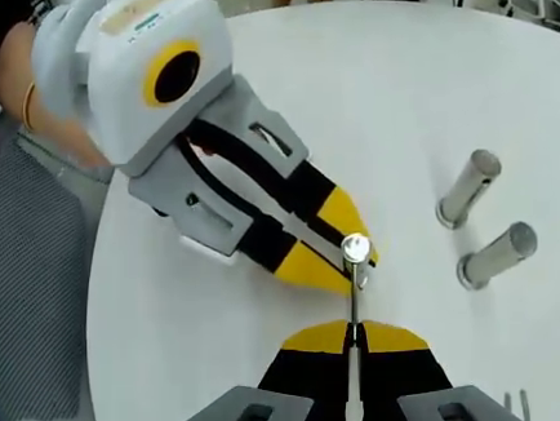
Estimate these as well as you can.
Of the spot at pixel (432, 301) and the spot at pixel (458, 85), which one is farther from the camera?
That's the spot at pixel (458, 85).
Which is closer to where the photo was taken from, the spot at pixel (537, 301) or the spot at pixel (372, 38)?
I'd say the spot at pixel (537, 301).
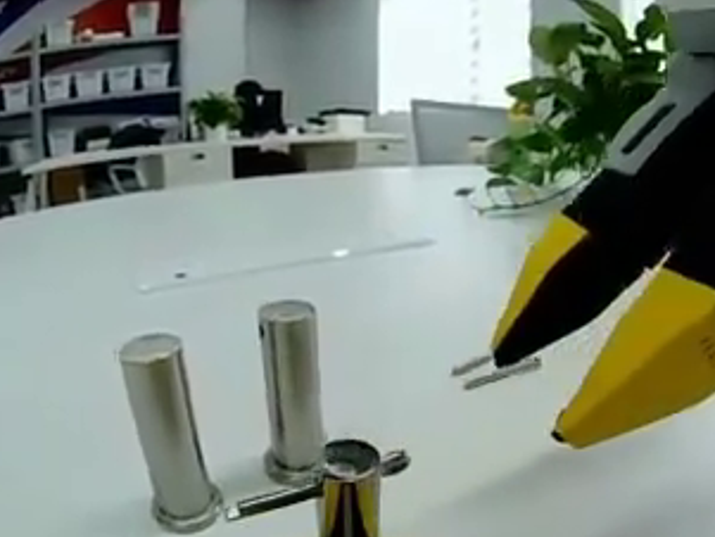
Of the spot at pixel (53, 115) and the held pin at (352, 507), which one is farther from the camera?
That's the spot at pixel (53, 115).
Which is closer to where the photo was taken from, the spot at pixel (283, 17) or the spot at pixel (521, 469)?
I'd say the spot at pixel (521, 469).
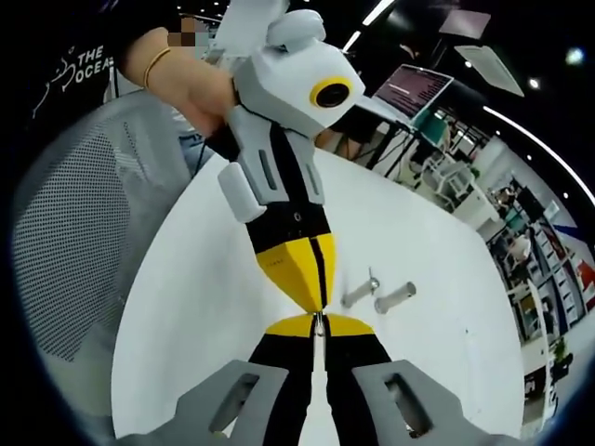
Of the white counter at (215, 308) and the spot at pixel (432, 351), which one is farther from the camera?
That's the spot at pixel (432, 351).
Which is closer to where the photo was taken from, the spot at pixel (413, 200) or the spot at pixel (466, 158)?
I'd say the spot at pixel (413, 200).
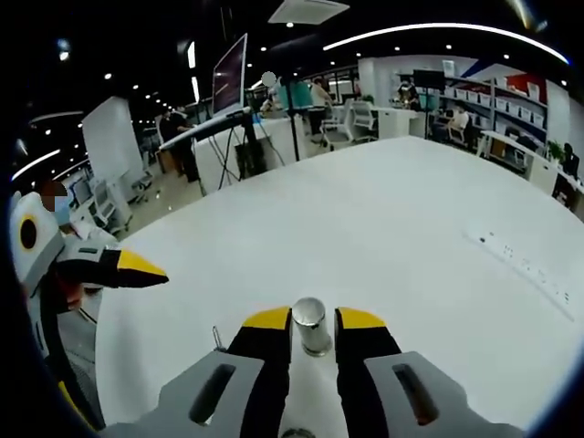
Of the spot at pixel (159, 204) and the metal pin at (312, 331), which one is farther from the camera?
That's the spot at pixel (159, 204).
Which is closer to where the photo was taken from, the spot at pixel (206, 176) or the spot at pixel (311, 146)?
I'd say the spot at pixel (206, 176).
